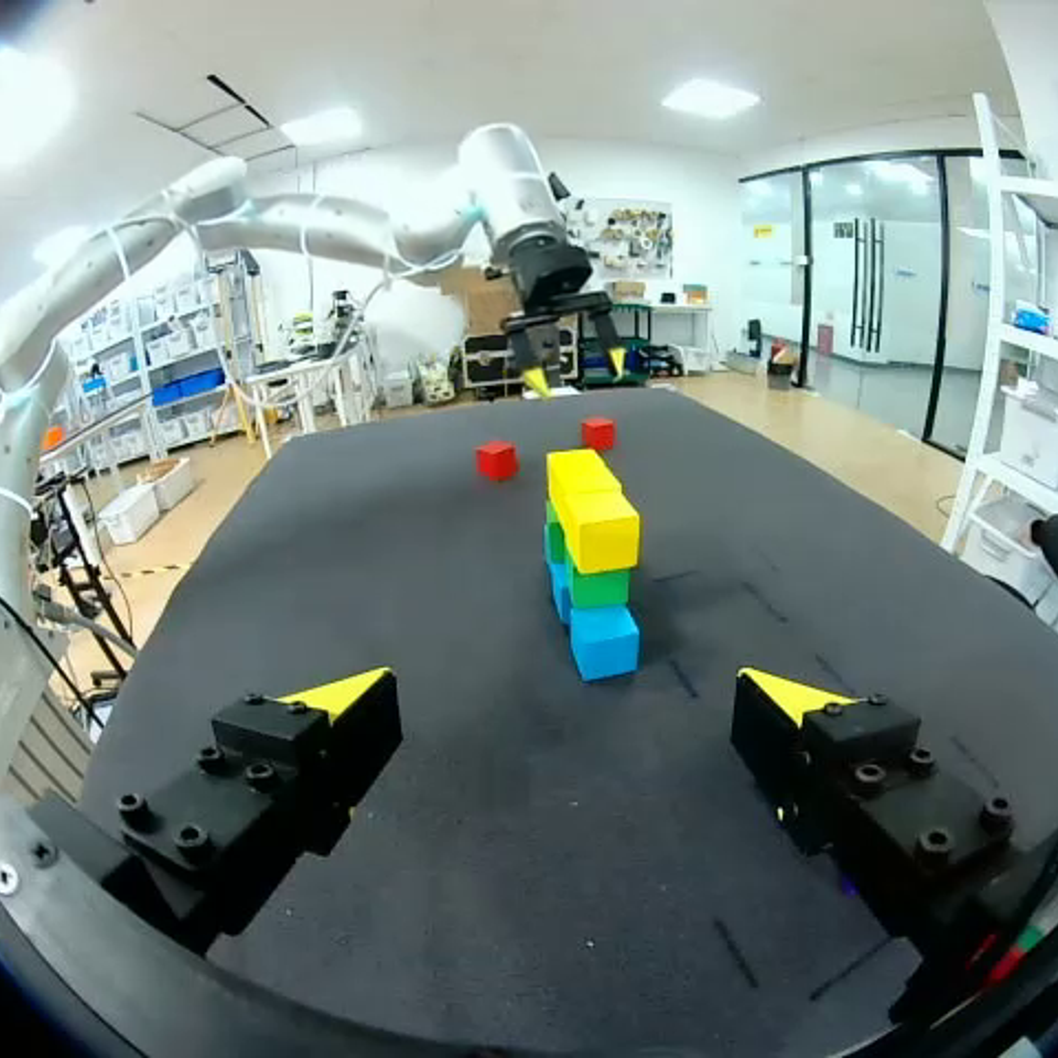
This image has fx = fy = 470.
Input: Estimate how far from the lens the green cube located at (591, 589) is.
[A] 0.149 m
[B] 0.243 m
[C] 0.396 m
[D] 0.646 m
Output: B
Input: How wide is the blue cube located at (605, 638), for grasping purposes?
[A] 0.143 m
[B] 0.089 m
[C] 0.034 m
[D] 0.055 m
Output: C
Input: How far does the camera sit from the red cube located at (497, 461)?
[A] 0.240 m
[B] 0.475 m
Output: B
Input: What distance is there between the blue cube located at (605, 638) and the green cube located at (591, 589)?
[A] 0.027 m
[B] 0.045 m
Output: A
